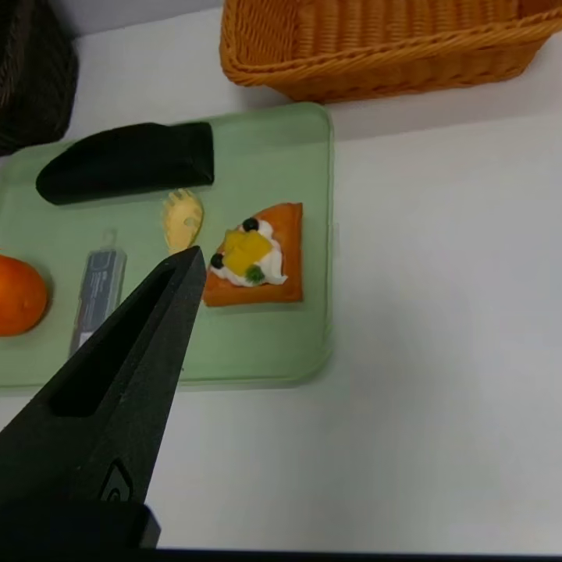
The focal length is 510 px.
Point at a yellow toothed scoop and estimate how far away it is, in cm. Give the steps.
Pixel: (184, 211)
Edge pixels: (163, 221), (201, 221)
Span in pixels = 201 - 163 = 38 px
True span ≈ 3.6 cm
Distance from the camera = focal length * true span / span in pixels = 510 * 3.6 / 38 = 48.3 cm
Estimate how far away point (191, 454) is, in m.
0.41
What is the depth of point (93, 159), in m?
0.48
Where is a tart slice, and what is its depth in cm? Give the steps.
Pixel: (254, 270)
Edge pixels: (213, 254), (300, 254)
Span in pixels = 300 - 213 = 87 px
True span ≈ 7.0 cm
Distance from the camera = focal length * true span / span in pixels = 510 * 7.0 / 87 = 41.0 cm
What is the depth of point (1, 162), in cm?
56.4
